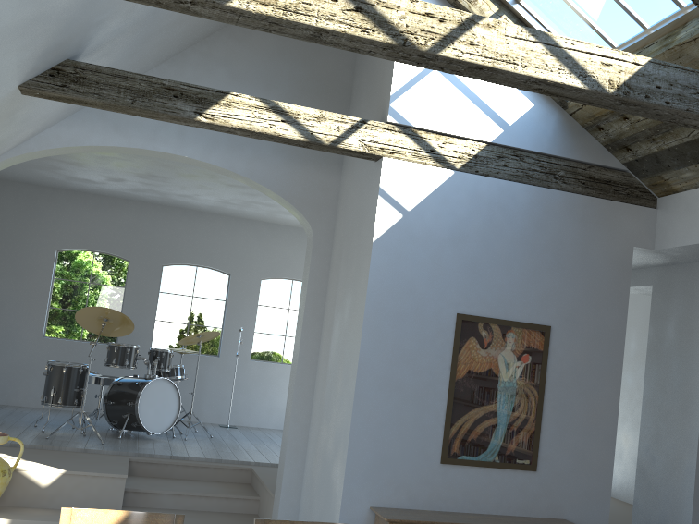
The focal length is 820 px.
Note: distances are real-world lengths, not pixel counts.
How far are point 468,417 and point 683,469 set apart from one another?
193cm

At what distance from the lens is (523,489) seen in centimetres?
575

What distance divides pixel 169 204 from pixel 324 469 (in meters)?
6.36

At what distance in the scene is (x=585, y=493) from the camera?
19.3 feet

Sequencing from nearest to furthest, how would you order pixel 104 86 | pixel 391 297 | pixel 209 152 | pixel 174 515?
pixel 174 515, pixel 104 86, pixel 391 297, pixel 209 152

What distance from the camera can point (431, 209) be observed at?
226 inches

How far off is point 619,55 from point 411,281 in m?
2.24

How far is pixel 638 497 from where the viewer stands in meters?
6.75

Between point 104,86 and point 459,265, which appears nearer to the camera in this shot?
point 104,86

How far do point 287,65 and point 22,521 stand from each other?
13.7ft

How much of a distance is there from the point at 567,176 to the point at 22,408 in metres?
7.96

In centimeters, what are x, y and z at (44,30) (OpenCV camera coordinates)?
(-167, -127, 461)

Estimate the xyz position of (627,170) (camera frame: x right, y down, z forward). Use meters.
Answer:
(2.12, -0.70, 6.17)

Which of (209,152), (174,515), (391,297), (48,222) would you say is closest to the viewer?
(174,515)

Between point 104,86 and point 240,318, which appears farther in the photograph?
point 240,318

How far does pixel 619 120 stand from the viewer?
571cm

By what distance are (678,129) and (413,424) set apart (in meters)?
2.65

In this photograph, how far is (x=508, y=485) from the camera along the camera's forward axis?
573 centimetres

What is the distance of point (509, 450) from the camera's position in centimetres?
575

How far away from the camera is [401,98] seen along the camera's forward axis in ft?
18.9

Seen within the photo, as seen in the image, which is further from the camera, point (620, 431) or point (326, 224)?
point (620, 431)

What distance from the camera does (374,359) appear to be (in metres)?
5.56

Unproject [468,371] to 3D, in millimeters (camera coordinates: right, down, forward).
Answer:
(835, 773, 5712)
